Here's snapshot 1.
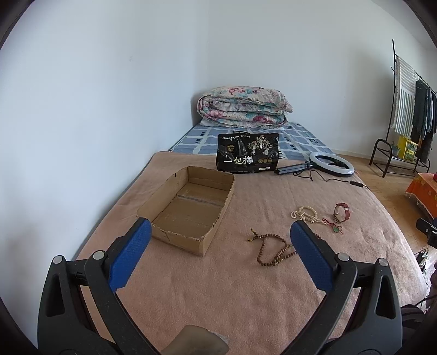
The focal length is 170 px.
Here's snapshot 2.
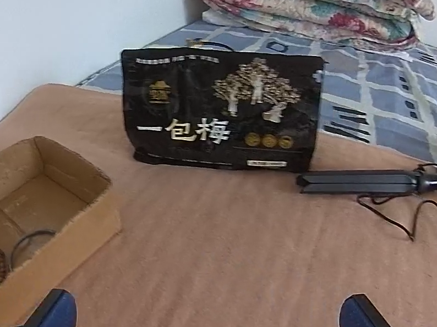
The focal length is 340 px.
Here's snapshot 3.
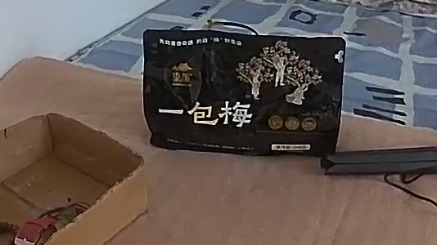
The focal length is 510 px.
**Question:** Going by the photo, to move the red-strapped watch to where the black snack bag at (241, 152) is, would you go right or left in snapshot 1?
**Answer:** left

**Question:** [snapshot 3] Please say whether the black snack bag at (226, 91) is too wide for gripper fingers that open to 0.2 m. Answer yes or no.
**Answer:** no

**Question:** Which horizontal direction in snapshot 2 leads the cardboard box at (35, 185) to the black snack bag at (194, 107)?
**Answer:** right

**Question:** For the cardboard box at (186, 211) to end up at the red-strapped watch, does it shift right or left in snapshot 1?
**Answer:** right

